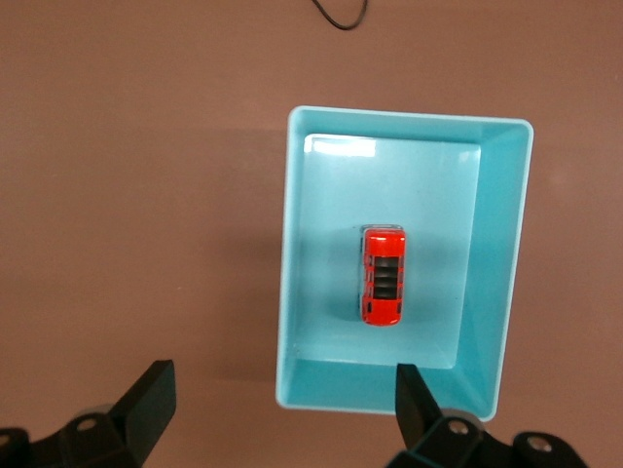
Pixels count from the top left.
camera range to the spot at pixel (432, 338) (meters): 0.500
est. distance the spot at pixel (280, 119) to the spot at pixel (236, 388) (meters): 0.364
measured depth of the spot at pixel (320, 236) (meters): 0.487
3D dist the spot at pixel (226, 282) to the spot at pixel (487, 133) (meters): 0.362
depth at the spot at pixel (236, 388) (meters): 0.517
